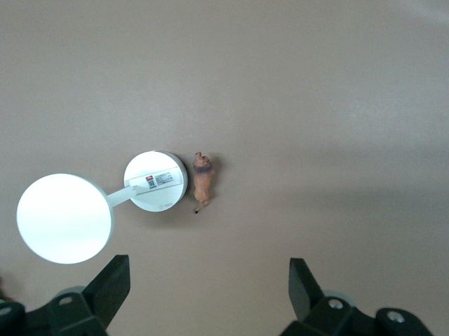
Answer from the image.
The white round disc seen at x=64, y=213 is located 26.0 centimetres from the end effector's fingertips.
